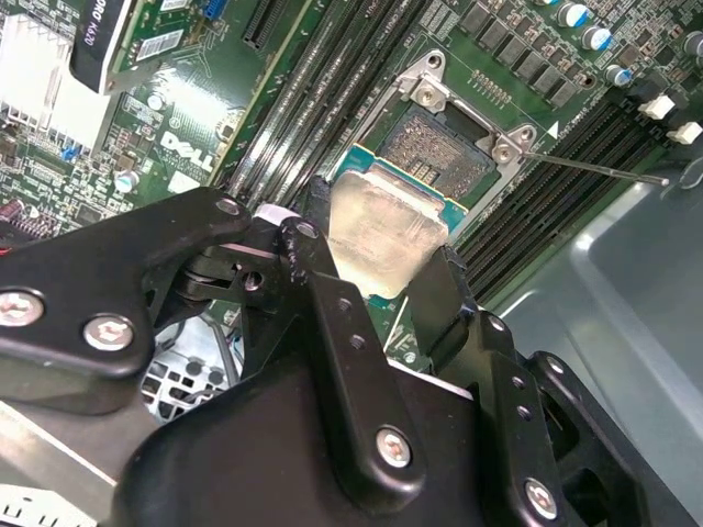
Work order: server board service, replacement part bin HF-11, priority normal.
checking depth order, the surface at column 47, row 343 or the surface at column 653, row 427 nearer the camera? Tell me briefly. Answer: It looks like the surface at column 47, row 343 is nearer.
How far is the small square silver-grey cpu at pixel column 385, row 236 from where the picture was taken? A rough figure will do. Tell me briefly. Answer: I'd say 148 millimetres.
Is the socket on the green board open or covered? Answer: Open, with its inside exposed
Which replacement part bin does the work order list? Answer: Bin HF-11
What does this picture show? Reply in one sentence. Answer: A black robotic gripper is holding a square metal-topped chip next to an open socket on a green circuit board inside a metal computer case.
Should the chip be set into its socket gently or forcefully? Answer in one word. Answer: Gently
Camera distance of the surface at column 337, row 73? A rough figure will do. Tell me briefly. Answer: 186 millimetres, roughly.
